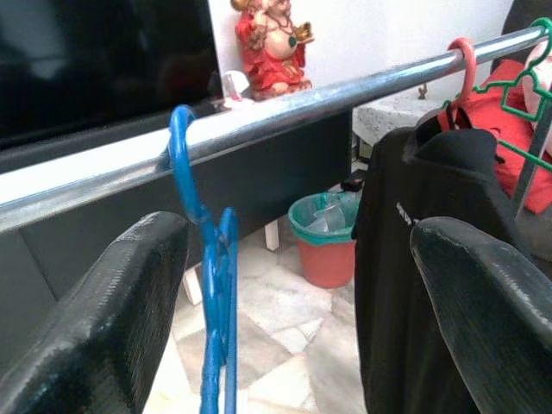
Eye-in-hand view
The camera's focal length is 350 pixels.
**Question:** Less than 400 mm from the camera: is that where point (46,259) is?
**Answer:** No.

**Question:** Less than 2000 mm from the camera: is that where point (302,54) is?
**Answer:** Yes.

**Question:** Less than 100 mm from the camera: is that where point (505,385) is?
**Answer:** Yes.

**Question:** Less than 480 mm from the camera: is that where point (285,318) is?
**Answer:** No.

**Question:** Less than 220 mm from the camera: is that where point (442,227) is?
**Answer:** Yes.

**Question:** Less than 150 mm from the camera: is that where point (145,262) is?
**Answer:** Yes.

